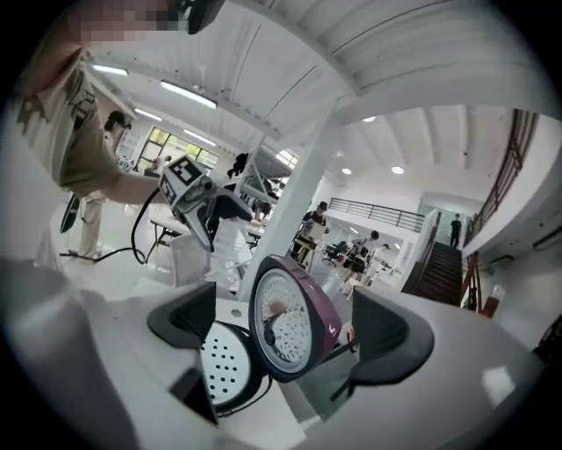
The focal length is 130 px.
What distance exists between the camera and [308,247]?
2381mm

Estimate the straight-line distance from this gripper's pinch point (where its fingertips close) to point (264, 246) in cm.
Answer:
120.5

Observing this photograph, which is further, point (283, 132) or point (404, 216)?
point (404, 216)

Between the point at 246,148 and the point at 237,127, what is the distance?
3.498 ft

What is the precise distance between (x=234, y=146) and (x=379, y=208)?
6268 mm

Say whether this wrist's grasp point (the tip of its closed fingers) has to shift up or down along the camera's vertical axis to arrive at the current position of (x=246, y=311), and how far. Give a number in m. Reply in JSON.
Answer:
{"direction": "down", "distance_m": 0.439}

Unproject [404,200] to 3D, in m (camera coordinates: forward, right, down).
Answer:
(4.267, 4.848, -0.840)

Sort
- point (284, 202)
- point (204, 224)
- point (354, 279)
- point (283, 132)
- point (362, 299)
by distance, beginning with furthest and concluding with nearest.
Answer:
point (354, 279) → point (283, 132) → point (284, 202) → point (204, 224) → point (362, 299)

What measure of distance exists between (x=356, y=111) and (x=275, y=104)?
1.338m

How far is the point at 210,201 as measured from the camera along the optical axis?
0.892ft

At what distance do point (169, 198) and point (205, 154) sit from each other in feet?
17.910

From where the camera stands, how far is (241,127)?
283.6cm

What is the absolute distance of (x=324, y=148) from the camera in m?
1.278

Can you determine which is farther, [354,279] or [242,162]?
[354,279]

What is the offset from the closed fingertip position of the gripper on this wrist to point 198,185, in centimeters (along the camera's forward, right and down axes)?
(12.7, -16.7, -12.7)

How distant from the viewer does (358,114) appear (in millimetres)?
1061

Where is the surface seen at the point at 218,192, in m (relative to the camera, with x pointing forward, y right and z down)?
(0.277, -0.152, -0.067)

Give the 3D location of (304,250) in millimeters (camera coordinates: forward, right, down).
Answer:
(2507, 369, 572)

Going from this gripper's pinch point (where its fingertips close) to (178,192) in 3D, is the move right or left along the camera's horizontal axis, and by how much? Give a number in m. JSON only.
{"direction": "left", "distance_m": 0.178}

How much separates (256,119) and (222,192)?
2.834m

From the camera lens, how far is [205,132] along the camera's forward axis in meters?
3.239

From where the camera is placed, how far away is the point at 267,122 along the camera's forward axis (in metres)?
2.296

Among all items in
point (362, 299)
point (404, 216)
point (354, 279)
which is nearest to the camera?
point (362, 299)

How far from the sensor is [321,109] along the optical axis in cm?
138.6

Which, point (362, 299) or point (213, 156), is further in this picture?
point (213, 156)

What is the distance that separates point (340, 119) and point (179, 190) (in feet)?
5.802

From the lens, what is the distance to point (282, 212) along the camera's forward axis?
1.247 meters
